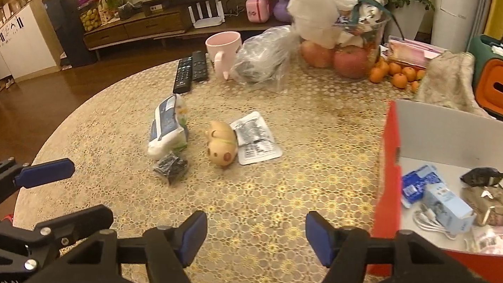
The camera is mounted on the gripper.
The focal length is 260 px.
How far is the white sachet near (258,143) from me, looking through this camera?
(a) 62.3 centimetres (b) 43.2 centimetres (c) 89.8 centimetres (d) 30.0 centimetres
(b) 43.2 centimetres
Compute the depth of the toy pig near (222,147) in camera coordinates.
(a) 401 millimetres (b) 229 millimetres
(a) 401 millimetres
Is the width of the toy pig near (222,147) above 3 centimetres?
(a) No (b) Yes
(b) Yes
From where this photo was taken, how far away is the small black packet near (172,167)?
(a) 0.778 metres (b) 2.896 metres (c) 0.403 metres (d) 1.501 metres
(c) 0.403 metres
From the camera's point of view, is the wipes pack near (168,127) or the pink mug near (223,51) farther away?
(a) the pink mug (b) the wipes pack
(a) the pink mug
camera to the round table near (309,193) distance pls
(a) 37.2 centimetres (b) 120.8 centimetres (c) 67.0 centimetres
(a) 37.2 centimetres
